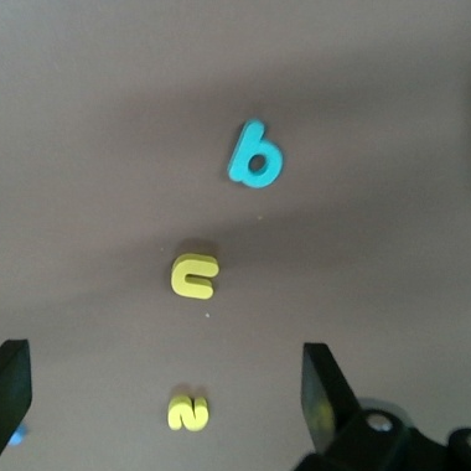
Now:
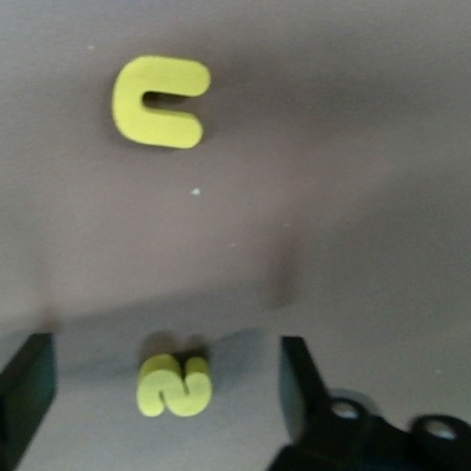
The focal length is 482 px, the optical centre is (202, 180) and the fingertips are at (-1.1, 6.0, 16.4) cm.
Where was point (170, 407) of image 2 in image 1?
[185, 424]
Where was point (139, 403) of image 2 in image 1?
[168, 422]
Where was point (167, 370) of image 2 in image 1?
[184, 403]
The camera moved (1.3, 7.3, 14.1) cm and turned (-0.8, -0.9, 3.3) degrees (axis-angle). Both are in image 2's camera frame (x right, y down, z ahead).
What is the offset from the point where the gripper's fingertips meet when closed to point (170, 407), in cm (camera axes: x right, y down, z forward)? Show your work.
In image 1: (185, 424)
Lens distortion: small
With the camera's turn undone = (185, 424) rotated by (0.8, 0.9, -3.3) degrees = (206, 416)
Shift in x = 206 - 170 = 36 px
Pixels from centre = 206 - 202 = 4 px
Depth = (focal length * move right - pixels from centre * move ahead) / shift = (482 * 1.3 - 4 * 14.1) / 36 = (626.6 - 56.4) / 36 = 570.2 / 36 = 15.8 cm
Right of the camera = (x - centre x) * depth / focal length = (170 - 202) * 15.8 / 482 = -1.0 cm
Down from the camera = (y - centre y) * depth / focal length = (407 - 180) * 15.8 / 482 = 7.4 cm
From the fingertips = (right, down, depth) - fingertips = (-1.0, 7.4, 15.8) - (-1.1, 6.0, 16.4) = (0.1, 1.4, -0.6) cm
Would closing now pinch that exact spot? maybe
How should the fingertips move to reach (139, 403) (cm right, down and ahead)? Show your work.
In image 1: (168, 422)
Lens distortion: small
With the camera's turn undone = (168, 422) rotated by (0.8, 0.9, -3.3) degrees = (189, 415)
Shift in x = 189 - 139 = 50 px
Pixels from centre = 189 - 202 = -13 px
Depth = (focal length * move right - pixels from centre * move ahead) / shift = (482 * 1.3 - (-13) * 14.1) / 50 = (626.6 - (-183.3)) / 50 = 809.9 / 50 = 16.2 cm
Right of the camera = (x - centre x) * depth / focal length = (139 - 202) * 16.2 / 482 = -2.1 cm
Down from the camera = (y - centre y) * depth / focal length = (403 - 180) * 16.2 / 482 = 7.5 cm
From the fingertips = (right, down, depth) - fingertips = (-2.1, 7.5, 16.2) - (-1.1, 6.0, 16.4) = (-1.0, 1.5, -0.2) cm
Would closing now pinch that exact spot? maybe
